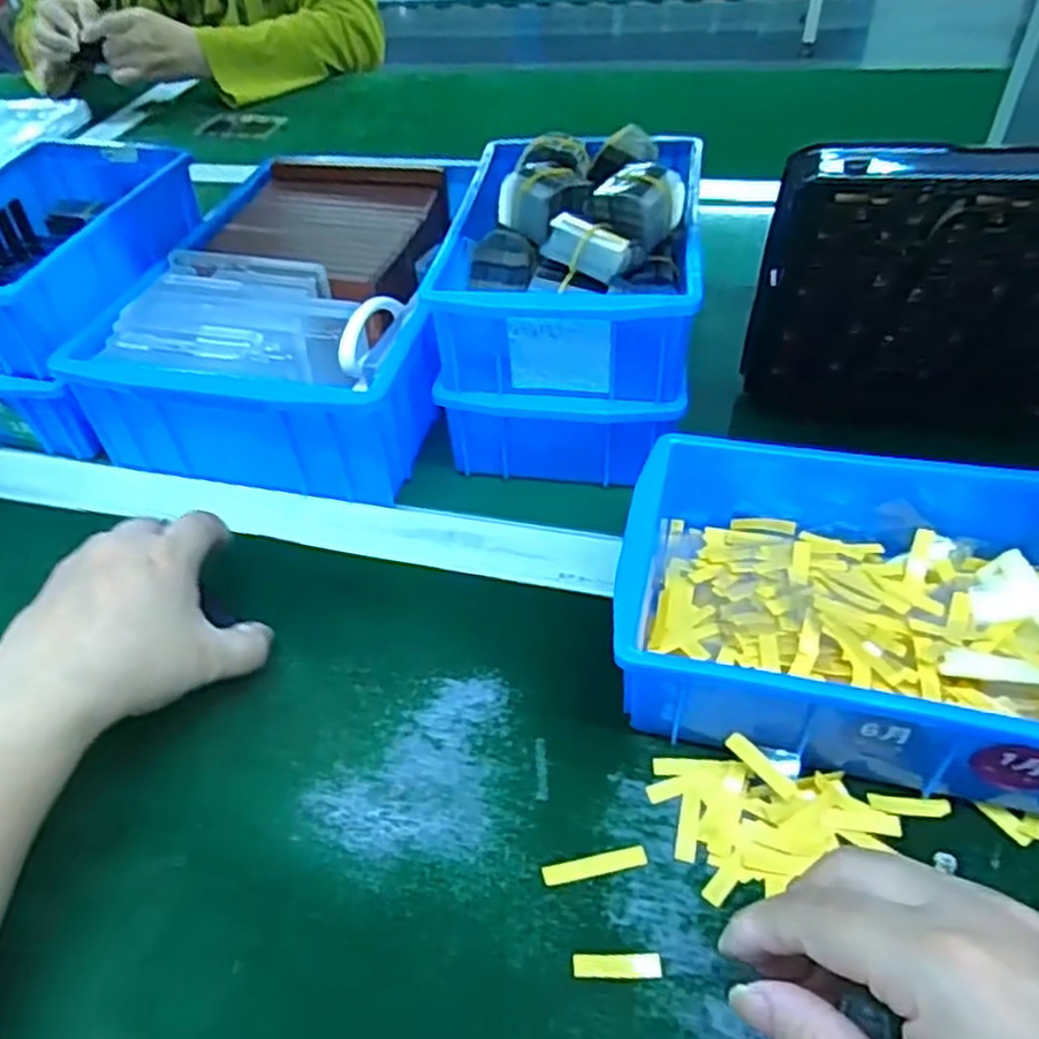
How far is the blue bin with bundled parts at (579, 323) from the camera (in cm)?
45.5
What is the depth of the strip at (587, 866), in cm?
31.0
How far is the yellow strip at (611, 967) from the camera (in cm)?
28.4
